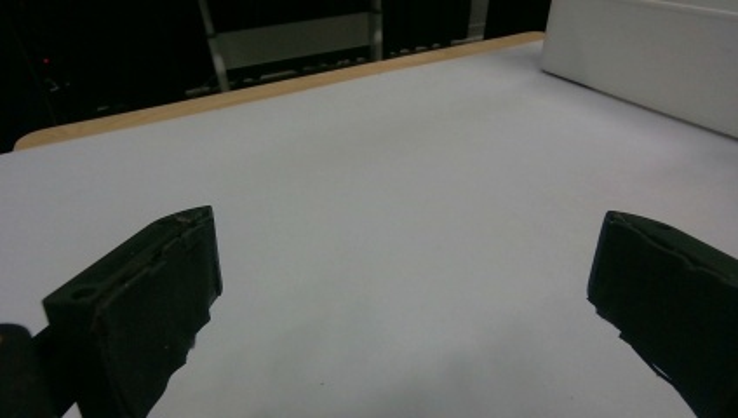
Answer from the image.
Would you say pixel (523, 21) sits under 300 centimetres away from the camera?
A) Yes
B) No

A)

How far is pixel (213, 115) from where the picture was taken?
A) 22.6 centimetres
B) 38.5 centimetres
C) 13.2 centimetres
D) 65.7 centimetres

B)

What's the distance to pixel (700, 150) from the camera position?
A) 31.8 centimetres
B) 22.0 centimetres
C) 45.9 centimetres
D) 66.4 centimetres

A)

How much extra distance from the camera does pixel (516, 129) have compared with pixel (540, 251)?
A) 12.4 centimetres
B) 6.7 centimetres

A)

